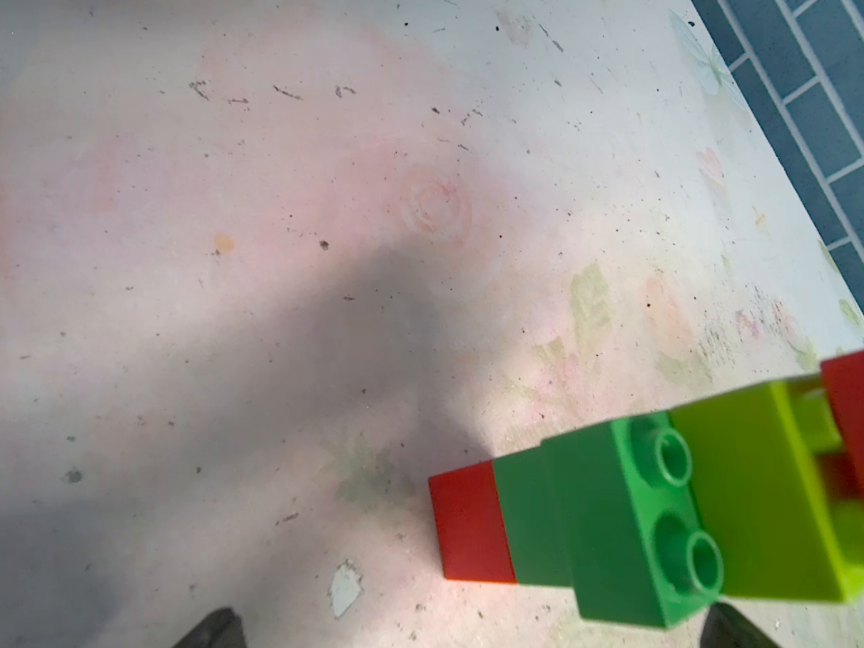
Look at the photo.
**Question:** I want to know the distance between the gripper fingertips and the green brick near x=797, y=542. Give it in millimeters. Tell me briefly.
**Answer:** The distance separating the green brick near x=797, y=542 from the fingertips is 59 millimeters.

